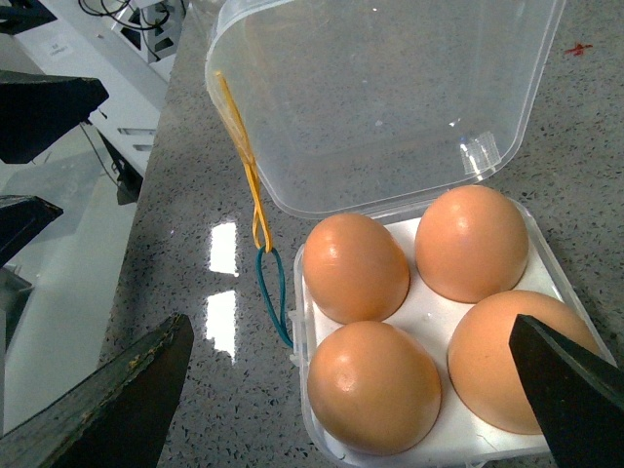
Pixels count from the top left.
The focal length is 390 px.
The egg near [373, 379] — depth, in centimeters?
~11.4 centimeters
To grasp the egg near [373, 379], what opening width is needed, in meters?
~0.043 meters
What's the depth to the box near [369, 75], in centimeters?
~13.3 centimeters
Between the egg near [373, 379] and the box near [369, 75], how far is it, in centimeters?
~10.0 centimeters
